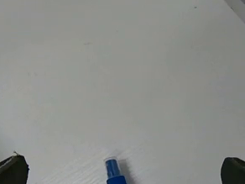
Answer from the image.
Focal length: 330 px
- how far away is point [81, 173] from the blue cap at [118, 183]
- 6.3 centimetres
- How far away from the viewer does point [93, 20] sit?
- 48.3 centimetres
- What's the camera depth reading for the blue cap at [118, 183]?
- 36.5 centimetres
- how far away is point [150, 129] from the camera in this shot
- 39.8 centimetres
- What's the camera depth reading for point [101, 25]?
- 47.5 centimetres
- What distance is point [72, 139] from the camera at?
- 42.7 centimetres
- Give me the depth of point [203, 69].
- 40.3 centimetres
